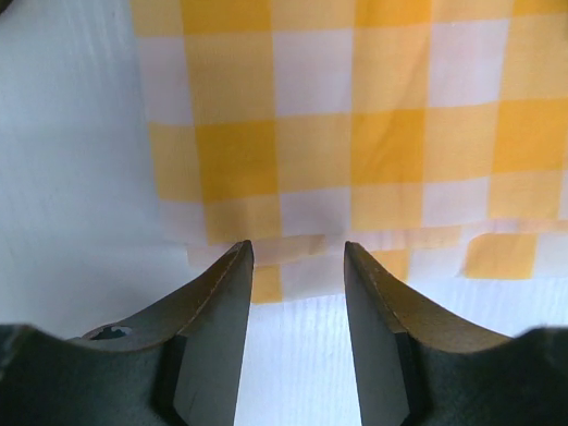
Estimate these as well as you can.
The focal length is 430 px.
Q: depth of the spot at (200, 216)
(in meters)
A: 0.148 m
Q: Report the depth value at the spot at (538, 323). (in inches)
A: 7.1 in
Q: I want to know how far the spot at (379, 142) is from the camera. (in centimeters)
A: 14.0 cm
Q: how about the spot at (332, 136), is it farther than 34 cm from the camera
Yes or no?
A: no
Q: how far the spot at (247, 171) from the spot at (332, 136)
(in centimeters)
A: 3.1 cm
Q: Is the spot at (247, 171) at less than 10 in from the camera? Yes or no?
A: yes
